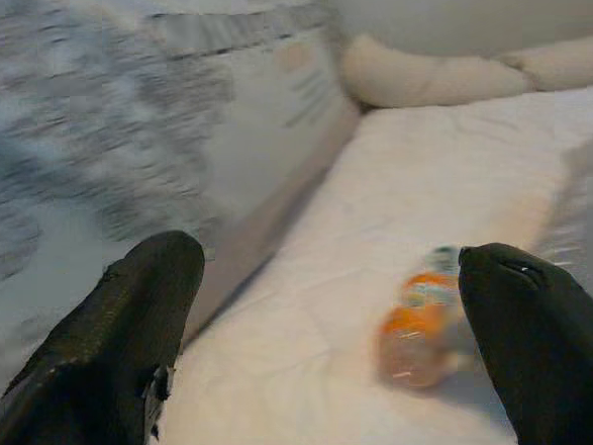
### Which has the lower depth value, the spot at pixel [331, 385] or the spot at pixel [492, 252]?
The spot at pixel [492, 252].

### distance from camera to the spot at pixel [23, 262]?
13.3 inches.

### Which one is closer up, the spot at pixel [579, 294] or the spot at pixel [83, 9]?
The spot at pixel [579, 294].

